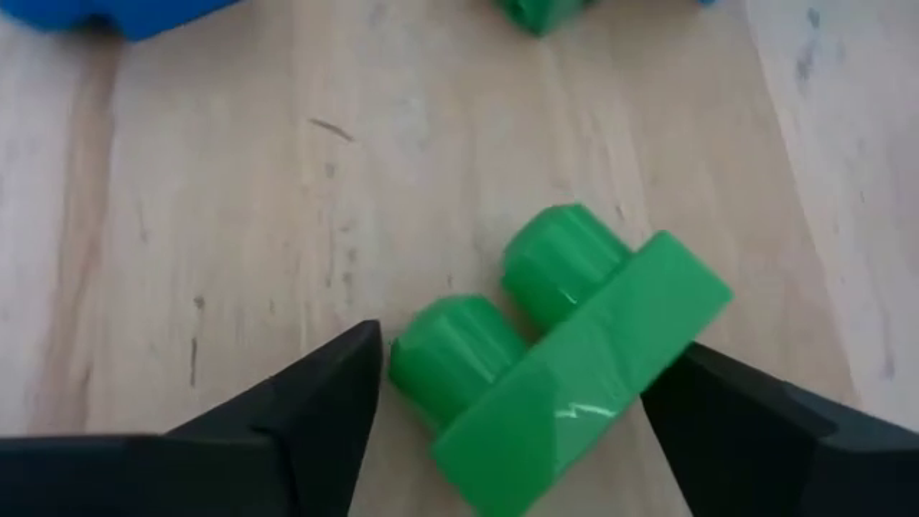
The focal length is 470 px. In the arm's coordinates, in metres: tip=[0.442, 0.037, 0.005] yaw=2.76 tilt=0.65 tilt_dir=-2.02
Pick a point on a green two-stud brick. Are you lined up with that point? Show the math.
Green two-stud brick: at (560, 358)
Going straight down, the gripper lands at: (507, 339)
Error right in the picture ≈ 0.005 m
Error up in the picture ≈ -0.007 m
Picture right, in the arm's axes = (cos(yaw), sin(yaw)) = (cos(2.76), sin(2.76)) = (-0.928, 0.372)
Picture up, in the arm's axes = (-sin(yaw), cos(yaw)) = (-0.372, -0.928)
Move = error right × picture right + error up × picture up = 0.005 × (-0.928, 0.372) + (-0.007) × (-0.372, -0.928) = (-0.002, 0.008) m
Target = tip + move = (0.442, 0.037) + (-0.002, 0.008) = (0.440, 0.045) m
Distance to move = √((-0.002)² + 0.008²) = 0.008 m
Lined up (within 0.02 m)? 0.008 < 0.02, so yes
